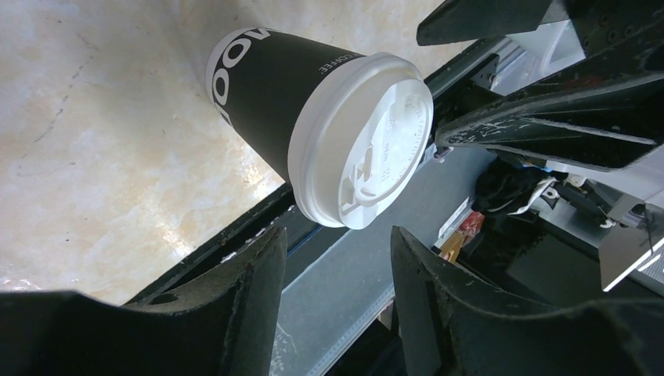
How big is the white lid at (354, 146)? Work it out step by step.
Actual size ≈ 7.9 cm
Edge pixels: (318, 221), (399, 58)
Apparent size = √((399 − 318)² + (221 − 58)²) = 182 px
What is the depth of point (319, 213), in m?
0.152
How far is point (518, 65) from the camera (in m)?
0.607
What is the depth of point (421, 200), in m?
0.610
